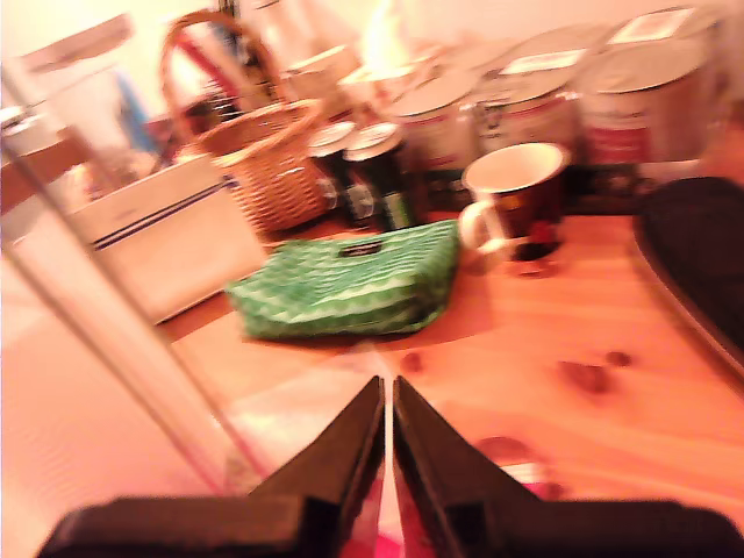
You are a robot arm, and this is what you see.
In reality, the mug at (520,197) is 7.4 cm wide.
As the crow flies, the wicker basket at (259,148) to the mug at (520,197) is 32.0 cm.
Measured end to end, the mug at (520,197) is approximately 10.4 cm.
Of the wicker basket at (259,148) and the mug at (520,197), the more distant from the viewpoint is the wicker basket.
